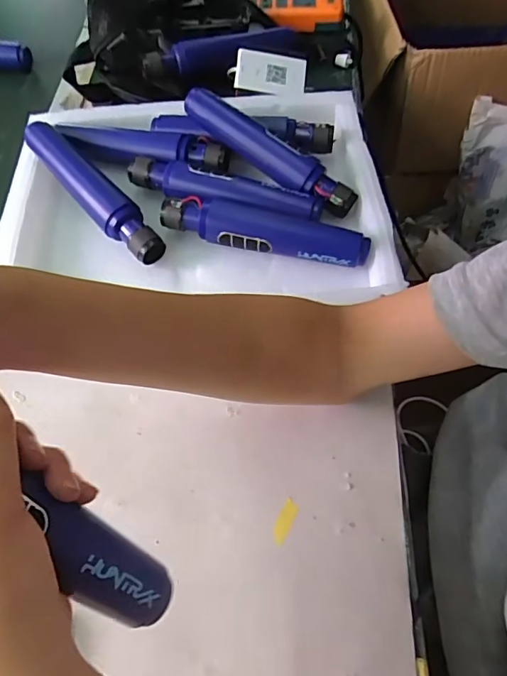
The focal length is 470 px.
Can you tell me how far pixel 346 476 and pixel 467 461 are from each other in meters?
0.18

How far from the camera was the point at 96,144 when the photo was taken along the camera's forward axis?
48.8 centimetres

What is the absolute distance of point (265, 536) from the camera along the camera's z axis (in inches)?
13.23

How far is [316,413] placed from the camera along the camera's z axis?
375mm

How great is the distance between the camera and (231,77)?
0.58 meters

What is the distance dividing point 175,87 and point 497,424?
534 mm

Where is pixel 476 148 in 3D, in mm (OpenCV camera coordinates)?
(329, -281, 696)

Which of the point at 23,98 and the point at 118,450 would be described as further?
the point at 23,98

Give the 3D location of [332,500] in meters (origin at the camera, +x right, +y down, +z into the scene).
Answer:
(0.059, 0.120, 0.349)

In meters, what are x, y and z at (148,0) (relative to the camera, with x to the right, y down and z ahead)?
(-0.130, -0.417, 0.582)

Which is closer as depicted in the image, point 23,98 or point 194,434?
point 194,434

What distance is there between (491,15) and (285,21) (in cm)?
55.2

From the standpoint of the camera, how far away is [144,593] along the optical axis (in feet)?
0.73

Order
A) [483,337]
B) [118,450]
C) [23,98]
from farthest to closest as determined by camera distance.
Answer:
1. [23,98]
2. [118,450]
3. [483,337]

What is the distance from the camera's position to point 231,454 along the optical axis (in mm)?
369

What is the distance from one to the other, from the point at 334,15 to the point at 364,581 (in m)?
0.69

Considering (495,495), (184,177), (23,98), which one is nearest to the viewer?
(495,495)

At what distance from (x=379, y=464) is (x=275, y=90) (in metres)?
0.42

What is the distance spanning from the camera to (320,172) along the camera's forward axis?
0.45 m

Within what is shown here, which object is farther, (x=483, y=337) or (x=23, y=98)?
(x=23, y=98)

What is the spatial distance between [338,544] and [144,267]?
283 millimetres

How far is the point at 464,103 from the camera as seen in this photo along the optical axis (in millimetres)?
681

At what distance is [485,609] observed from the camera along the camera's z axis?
1.219 ft
